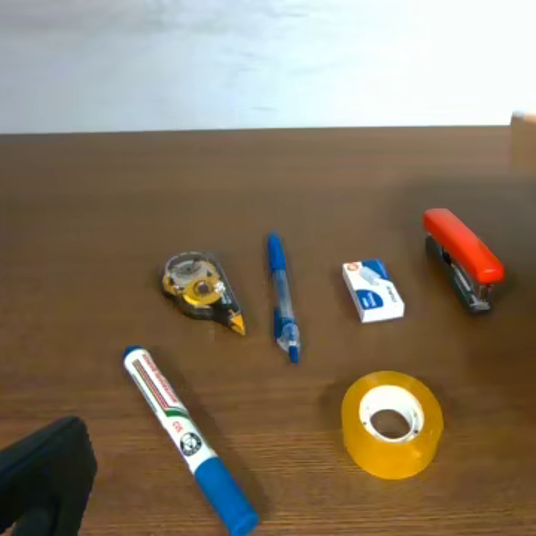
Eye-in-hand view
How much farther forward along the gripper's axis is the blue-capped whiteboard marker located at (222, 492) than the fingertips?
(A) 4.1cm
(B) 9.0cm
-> B
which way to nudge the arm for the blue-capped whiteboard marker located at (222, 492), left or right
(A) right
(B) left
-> B
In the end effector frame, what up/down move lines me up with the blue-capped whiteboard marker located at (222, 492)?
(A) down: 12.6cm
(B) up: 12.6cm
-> A
